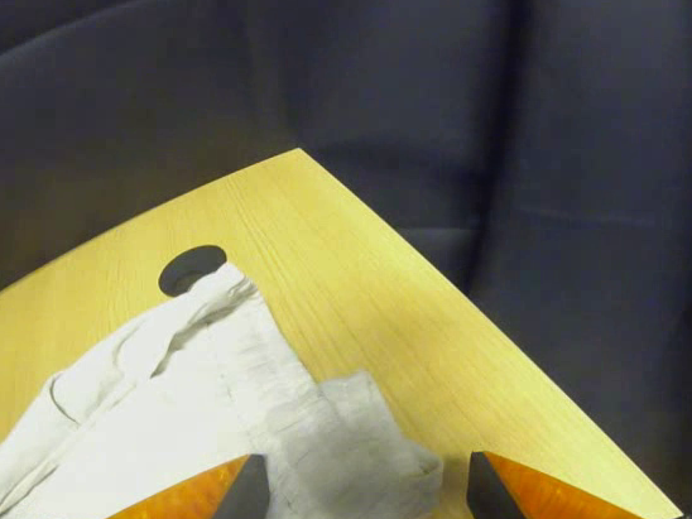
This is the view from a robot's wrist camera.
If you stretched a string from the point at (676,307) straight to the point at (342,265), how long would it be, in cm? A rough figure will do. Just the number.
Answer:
32
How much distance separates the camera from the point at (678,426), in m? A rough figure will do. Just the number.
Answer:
0.27
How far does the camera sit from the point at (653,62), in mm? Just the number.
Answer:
220
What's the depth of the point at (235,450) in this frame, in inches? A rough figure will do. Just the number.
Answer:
6
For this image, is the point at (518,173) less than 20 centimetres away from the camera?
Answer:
Nope.
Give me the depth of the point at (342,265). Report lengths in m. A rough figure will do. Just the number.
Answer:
0.24
